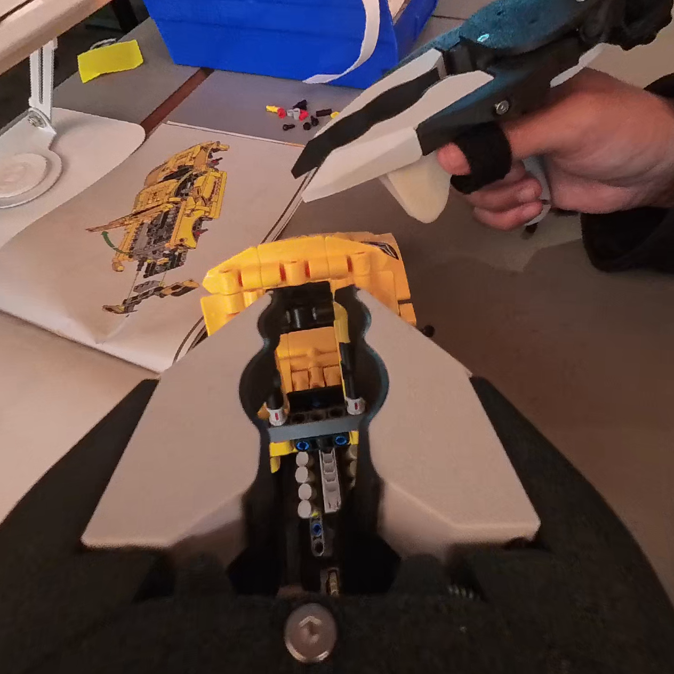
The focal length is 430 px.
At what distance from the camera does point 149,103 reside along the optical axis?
0.473 m

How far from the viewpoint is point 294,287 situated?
143mm

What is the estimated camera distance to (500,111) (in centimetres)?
19.2

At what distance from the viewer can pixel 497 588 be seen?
0.059 m

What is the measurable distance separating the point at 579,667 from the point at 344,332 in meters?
0.114

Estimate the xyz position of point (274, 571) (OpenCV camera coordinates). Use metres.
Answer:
(-0.030, 0.111, 0.203)

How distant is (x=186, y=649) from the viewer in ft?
0.157

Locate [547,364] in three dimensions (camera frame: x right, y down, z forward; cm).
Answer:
(13.2, 1.7, 27.7)

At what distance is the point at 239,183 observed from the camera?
15.27 inches

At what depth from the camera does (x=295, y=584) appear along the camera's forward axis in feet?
0.646

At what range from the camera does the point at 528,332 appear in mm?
290

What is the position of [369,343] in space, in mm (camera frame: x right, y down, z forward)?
(8, 1, 107)

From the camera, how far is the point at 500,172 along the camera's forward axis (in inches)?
8.46

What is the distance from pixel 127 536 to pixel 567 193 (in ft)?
0.957
